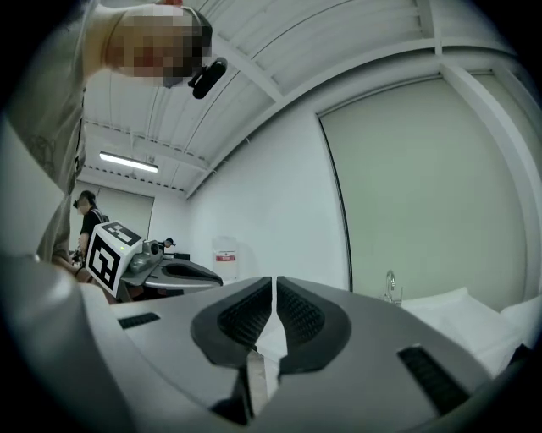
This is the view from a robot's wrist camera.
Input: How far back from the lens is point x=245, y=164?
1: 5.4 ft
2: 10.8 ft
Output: 1
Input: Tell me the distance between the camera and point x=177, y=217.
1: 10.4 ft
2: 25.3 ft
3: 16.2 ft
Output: 1
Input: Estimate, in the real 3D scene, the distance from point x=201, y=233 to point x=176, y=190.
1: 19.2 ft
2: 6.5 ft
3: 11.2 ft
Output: 2
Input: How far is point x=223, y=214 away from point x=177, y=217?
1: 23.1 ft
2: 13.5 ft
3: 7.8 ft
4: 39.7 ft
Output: 3
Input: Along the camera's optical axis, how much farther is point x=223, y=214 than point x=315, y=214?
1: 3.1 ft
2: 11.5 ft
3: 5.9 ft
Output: 1
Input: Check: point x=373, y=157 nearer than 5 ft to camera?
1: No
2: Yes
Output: 2
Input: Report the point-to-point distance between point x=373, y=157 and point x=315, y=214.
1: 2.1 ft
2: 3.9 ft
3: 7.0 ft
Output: 1
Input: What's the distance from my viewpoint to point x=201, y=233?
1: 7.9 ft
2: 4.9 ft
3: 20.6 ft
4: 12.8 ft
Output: 1
